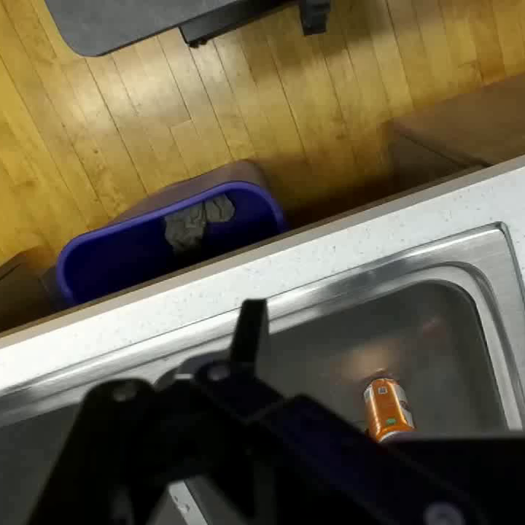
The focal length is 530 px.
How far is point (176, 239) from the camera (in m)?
1.28
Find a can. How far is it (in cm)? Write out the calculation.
Pixel: (386, 407)
Opposite edges: (366, 411), (408, 403)
Apparent span = √((408 − 366)² + (411 − 403)²) = 43 px
Real span ≈ 5.3 cm
Depth = focal length × real span ÷ apparent span = 530 × 5.3 ÷ 43 = 65.3 cm
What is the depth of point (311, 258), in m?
0.51
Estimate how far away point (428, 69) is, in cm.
129.6
